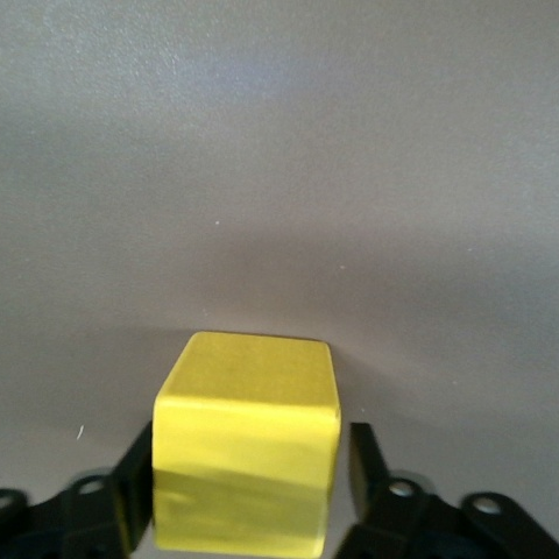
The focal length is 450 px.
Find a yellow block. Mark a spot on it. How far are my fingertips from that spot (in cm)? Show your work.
Where the fingertips would meet: at (263, 445), depth ≈ 16.4 cm
Yellow block: at (247, 419), depth ≈ 11.9 cm
Ahead = object depth - fingertip depth = 11.9 - 16.4 = -4.5 cm
Right of the fingertips ≈ -0.1 cm
Down from the fingertips ≈ -2.3 cm
Straight-line distance = √(ahead² + right² + down²) = √((-4.5)² + (-0.1)² + (-2.3)²) = 5.1 cm
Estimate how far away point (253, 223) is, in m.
0.155
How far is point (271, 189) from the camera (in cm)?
15.2
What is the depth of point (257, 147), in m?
0.148
